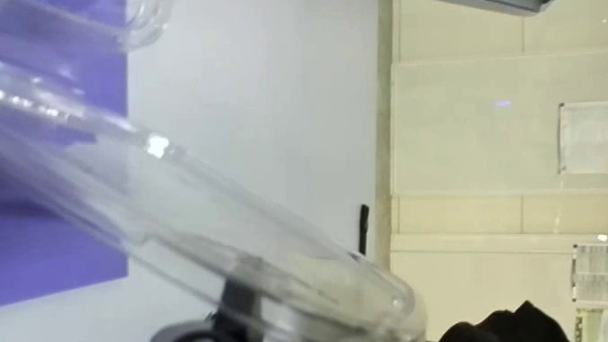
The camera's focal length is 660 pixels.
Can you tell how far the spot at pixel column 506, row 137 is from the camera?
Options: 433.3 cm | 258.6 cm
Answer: 433.3 cm
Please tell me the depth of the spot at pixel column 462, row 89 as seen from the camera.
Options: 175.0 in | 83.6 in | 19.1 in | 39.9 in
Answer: 175.0 in
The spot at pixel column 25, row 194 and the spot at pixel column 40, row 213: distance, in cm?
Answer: 1.3 cm
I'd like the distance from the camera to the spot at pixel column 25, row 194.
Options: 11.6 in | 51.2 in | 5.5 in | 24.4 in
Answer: 11.6 in
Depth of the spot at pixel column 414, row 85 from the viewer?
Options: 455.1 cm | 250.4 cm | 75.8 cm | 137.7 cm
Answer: 455.1 cm
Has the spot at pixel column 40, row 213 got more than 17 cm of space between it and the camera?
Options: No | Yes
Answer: Yes
